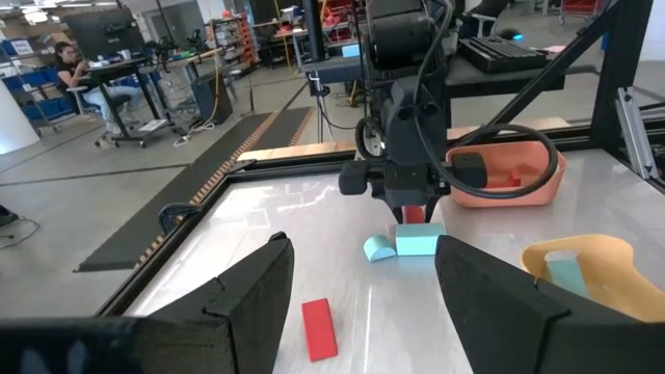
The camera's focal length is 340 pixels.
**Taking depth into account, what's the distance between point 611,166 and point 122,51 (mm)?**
Estimated: 4297mm.

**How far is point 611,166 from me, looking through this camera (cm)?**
The camera is 52.2cm from point 611,166.

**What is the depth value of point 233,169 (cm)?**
The camera is 75.0cm from point 233,169.

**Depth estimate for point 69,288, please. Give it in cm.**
Maybe 179.2cm.

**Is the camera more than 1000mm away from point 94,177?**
yes

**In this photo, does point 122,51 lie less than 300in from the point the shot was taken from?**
yes

